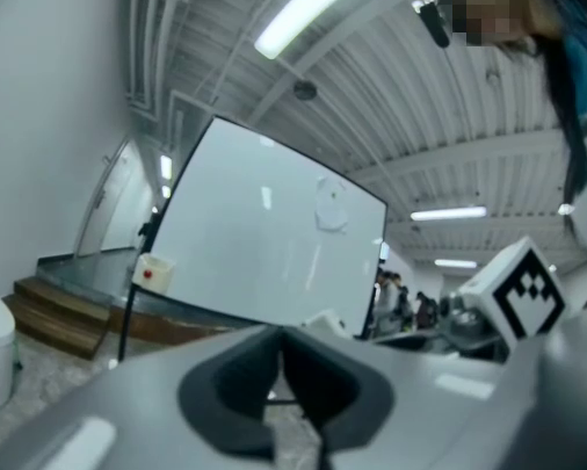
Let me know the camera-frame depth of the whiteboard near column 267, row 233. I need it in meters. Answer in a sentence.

The whiteboard near column 267, row 233 sits 0.80 m from the camera.

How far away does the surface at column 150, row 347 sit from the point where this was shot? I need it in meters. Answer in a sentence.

The distance between the lens and the surface at column 150, row 347 is 1.18 m.

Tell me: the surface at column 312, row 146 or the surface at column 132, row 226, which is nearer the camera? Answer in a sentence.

Between the surface at column 132, row 226 and the surface at column 312, row 146, the nearer to the camera turns out to be the surface at column 312, row 146.

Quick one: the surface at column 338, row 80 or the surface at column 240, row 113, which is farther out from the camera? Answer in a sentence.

For the surface at column 240, row 113 versus the surface at column 338, row 80, the deeper object is the surface at column 240, row 113.

